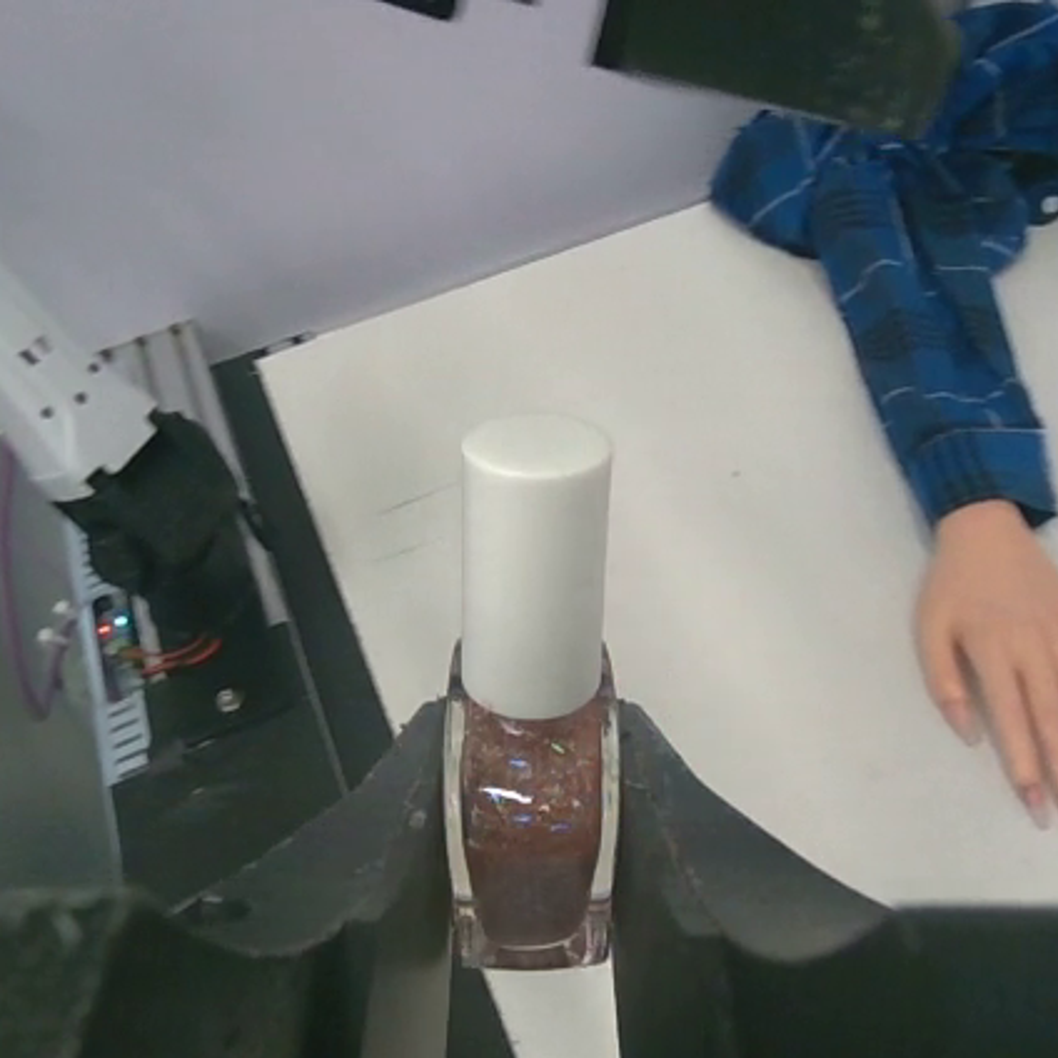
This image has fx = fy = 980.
- Suppose the frame were flipped horizontally; would the white cylindrical cap at (537,472) then be leftward of the blue plaid fabric sleeve at (1044,135)?
- no
- Sharing only one half of the picture, left or right, which half would mostly show the blue plaid fabric sleeve at (1044,135)?
- right
- Would the blue plaid fabric sleeve at (1044,135) need a longer hook than the white cylindrical cap at (537,472) to pull it in to the camera?
- yes
